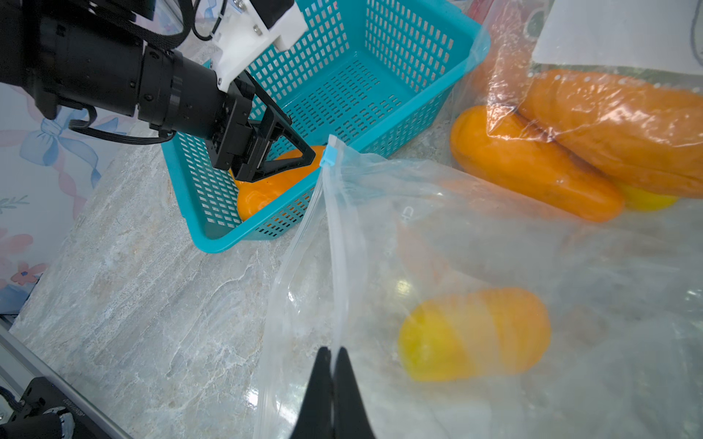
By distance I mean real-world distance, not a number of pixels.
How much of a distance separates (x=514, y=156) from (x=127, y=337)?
53.4 cm

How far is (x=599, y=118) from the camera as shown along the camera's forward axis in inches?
7.38

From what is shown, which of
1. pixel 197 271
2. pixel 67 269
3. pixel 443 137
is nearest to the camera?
pixel 443 137

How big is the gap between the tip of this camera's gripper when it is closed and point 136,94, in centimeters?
21.4

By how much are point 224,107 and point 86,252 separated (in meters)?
0.443

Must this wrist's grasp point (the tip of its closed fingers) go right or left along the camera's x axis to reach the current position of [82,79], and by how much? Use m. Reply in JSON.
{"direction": "left", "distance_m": 0.164}

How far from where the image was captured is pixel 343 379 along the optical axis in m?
0.075

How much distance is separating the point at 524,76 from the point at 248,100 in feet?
0.789

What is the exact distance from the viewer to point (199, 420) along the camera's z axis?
0.294 meters

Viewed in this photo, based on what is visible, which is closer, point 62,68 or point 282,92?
point 62,68

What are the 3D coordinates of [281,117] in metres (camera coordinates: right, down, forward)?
(-0.049, -0.085, 0.219)

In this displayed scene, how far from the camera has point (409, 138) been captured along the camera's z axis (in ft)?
1.094

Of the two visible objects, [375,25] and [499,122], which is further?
[375,25]

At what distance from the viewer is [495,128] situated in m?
0.236

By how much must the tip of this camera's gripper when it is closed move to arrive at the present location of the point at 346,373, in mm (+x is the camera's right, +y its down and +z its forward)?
(3, -5, -17)

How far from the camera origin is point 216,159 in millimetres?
214

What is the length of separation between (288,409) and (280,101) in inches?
16.49

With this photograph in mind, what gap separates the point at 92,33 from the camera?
0.154 metres

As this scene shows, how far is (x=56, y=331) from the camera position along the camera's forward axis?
1.301ft

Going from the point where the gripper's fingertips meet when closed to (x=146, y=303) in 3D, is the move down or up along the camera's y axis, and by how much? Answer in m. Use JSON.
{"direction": "down", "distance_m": 0.068}

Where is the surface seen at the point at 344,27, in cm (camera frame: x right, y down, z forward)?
(1.3, -28.8, 39.6)

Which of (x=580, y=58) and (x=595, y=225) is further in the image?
(x=595, y=225)

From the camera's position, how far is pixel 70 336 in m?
0.386

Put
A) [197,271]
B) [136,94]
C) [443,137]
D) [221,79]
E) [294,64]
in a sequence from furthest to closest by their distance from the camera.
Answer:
1. [294,64]
2. [197,271]
3. [443,137]
4. [221,79]
5. [136,94]

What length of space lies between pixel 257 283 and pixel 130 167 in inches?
15.16

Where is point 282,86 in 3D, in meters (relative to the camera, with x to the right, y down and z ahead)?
(-0.090, -0.210, 0.415)

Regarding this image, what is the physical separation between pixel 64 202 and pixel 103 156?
116 mm
